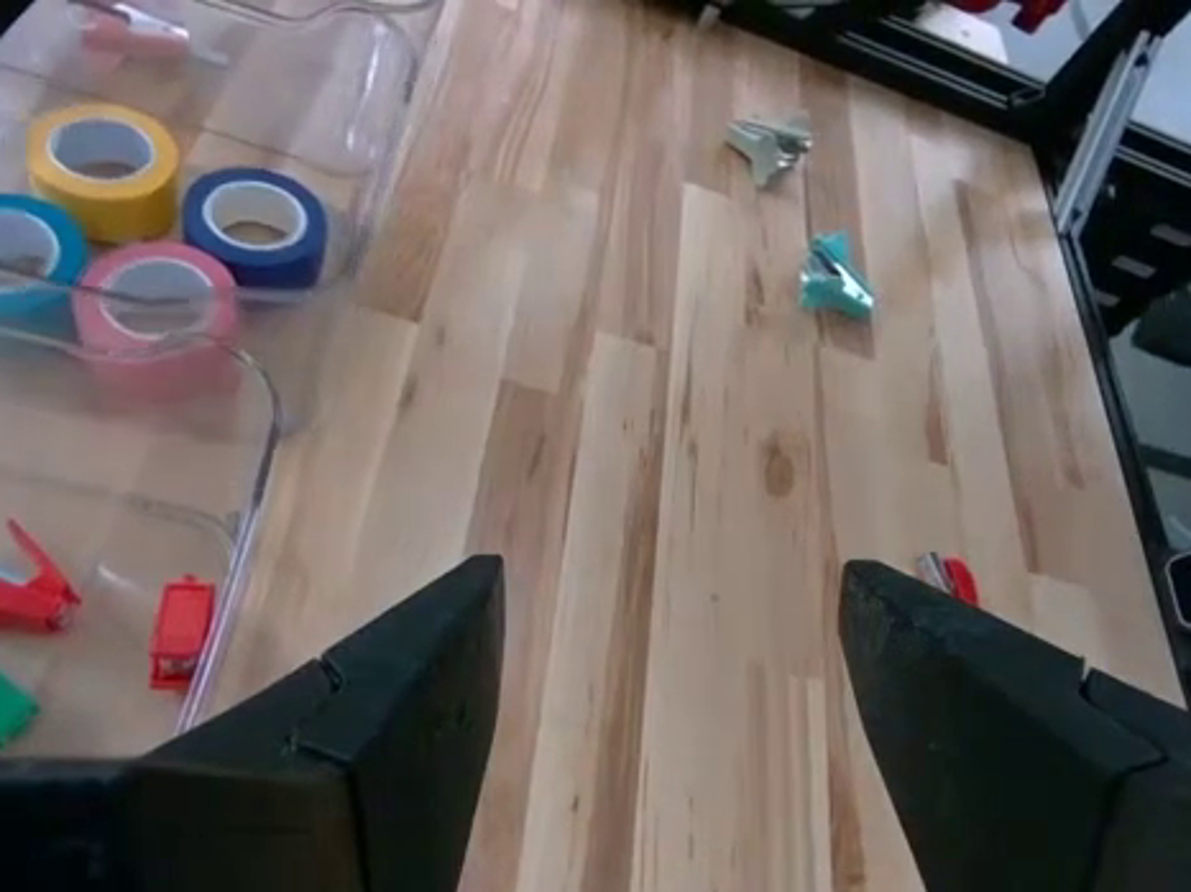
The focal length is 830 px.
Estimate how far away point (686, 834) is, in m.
0.336
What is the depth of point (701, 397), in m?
0.454
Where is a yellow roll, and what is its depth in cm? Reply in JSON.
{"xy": [100, 154], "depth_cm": 38.0}
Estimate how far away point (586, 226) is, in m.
0.491
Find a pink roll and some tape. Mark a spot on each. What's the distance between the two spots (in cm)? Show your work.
Pink roll: pixel (152, 330), depth ≈ 34.1 cm
Tape: pixel (244, 200), depth ≈ 38.6 cm
Offset in the image plane ≈ 7.1 cm
Depth offset = 38.6 - 34.1 = 4.5 cm
Straight-line distance = √(offset in the image plane² + depth offset²) = √(7.1² + 4.5²) = 8.4 cm
